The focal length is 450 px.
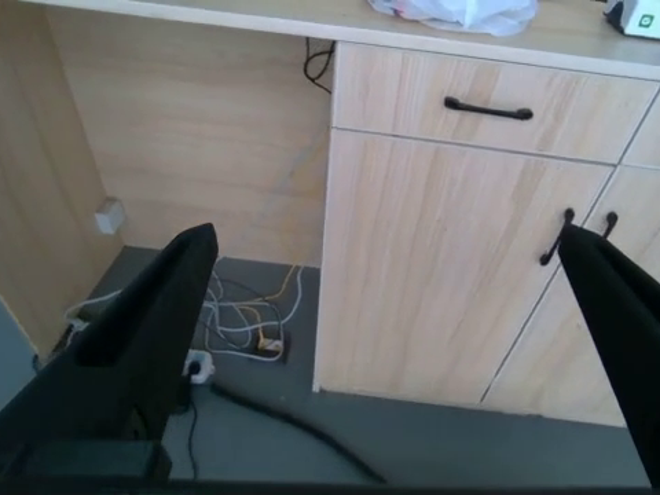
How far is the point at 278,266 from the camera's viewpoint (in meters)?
1.55

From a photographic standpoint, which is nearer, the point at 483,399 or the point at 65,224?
the point at 483,399

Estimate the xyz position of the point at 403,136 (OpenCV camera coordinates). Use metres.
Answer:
(0.115, -0.170, 0.700)

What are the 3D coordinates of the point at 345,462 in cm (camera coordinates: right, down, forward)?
(4.2, 53.0, 111.5)

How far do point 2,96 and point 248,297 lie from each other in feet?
2.59

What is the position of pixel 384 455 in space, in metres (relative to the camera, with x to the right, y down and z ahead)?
(0.139, 0.522, 1.128)

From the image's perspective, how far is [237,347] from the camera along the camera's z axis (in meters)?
1.35

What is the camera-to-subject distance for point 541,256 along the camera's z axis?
82.4 cm

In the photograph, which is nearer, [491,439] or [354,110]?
[354,110]

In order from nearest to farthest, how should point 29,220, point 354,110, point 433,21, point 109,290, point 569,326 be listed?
point 433,21 → point 354,110 → point 569,326 → point 29,220 → point 109,290

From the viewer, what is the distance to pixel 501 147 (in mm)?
689

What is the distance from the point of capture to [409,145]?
707mm

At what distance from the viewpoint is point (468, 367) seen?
107.7 cm

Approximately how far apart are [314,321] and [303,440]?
14.48 inches

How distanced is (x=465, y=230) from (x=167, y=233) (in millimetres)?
1072

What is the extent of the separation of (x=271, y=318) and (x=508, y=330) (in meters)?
0.72

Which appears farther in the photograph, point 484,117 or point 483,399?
point 483,399

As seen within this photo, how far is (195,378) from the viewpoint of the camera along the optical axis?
125.6 centimetres

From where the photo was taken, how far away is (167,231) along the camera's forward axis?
60.71 inches

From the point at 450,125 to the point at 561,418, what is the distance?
93.7 centimetres

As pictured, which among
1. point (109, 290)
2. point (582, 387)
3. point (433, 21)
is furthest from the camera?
point (109, 290)

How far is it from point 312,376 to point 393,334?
36.2 cm

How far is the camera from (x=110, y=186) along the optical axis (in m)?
1.45
